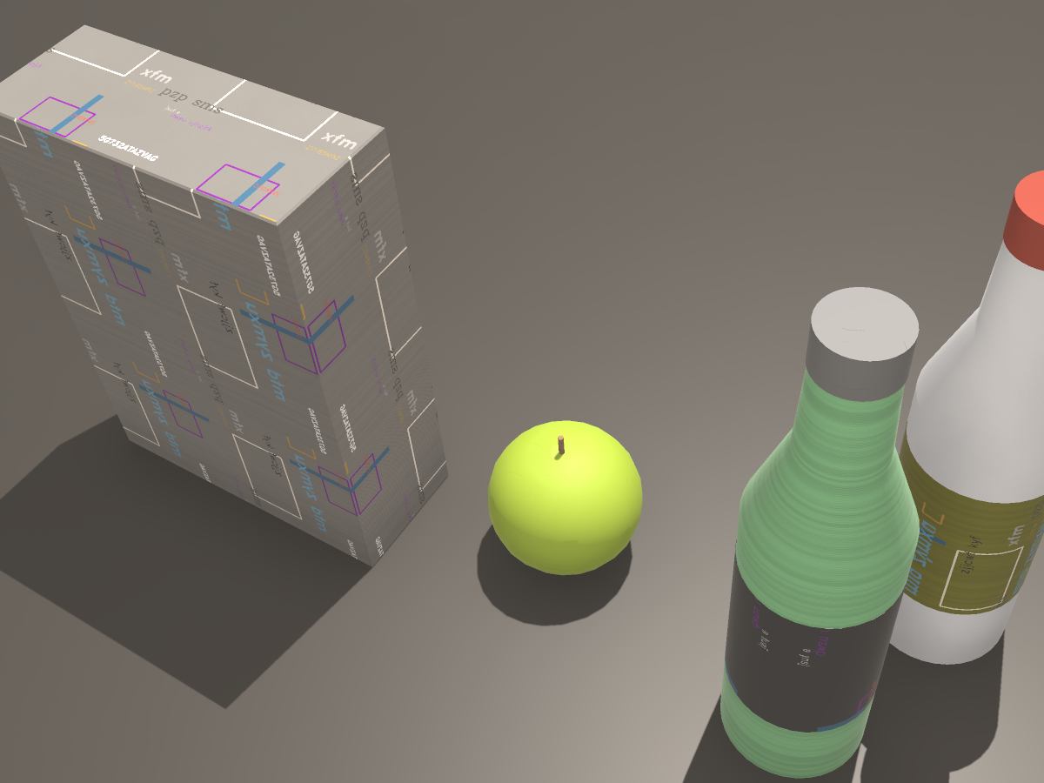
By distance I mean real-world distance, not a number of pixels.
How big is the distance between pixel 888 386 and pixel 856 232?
39.0cm

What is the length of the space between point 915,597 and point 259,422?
0.946ft

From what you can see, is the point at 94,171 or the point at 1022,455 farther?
the point at 94,171

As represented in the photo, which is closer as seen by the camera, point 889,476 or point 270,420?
point 889,476

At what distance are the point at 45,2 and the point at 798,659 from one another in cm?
80.4

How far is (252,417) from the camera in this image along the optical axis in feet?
1.817

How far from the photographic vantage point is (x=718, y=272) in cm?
71.2

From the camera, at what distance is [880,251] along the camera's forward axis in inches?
28.14

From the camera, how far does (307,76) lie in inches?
34.42

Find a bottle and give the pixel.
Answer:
[824, 547]

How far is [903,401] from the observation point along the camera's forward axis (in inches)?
25.17

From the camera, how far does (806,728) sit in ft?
1.568

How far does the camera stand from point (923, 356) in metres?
0.659

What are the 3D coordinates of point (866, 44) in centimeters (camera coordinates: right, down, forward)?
(23.4, -23.5, 85.2)

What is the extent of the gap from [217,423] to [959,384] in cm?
32.6

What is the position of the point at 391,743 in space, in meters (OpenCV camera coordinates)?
(-0.055, 0.149, 0.533)

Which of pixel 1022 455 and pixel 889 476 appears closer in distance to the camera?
pixel 889 476

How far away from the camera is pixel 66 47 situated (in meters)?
0.523
